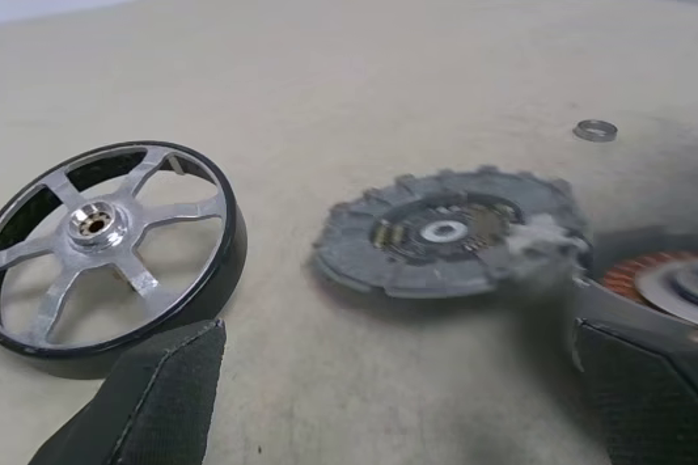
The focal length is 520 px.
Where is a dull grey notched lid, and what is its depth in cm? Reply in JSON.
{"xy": [444, 235], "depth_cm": 16.0}
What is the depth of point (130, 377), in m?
0.07
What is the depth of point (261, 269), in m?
0.17
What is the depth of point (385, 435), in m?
0.12
